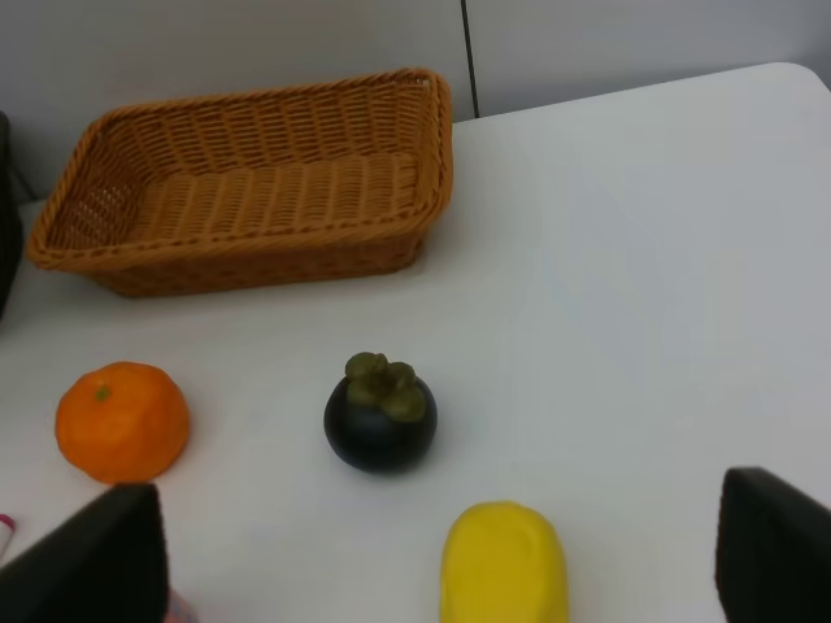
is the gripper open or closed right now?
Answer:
it's wide open
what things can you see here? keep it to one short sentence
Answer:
there's a wicker basket, an orange fruit, a dark mangosteen, a rounded yellow thing, and a couple of partly hidden items on a white table.
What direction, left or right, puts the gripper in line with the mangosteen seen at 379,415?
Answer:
Left.
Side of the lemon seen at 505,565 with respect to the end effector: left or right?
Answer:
Right.
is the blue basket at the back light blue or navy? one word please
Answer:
brown
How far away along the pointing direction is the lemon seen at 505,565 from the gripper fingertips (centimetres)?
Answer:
16.6 centimetres.
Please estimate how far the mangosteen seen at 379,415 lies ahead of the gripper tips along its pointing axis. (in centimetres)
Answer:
25.9 centimetres.
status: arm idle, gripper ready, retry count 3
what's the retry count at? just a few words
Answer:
3 retries
